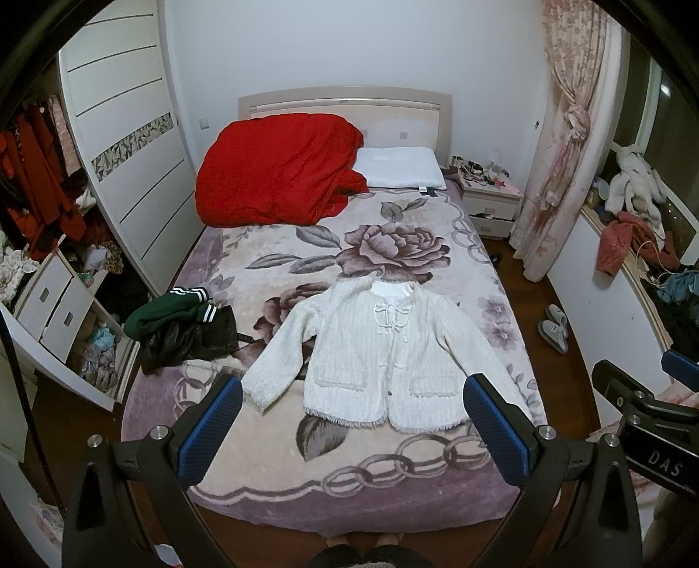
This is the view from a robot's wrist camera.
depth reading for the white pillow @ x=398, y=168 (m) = 1.240
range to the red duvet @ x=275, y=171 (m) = 1.012
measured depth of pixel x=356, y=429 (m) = 0.553
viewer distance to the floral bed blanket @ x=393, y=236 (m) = 1.016
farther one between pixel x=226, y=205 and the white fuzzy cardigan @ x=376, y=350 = pixel x=226, y=205
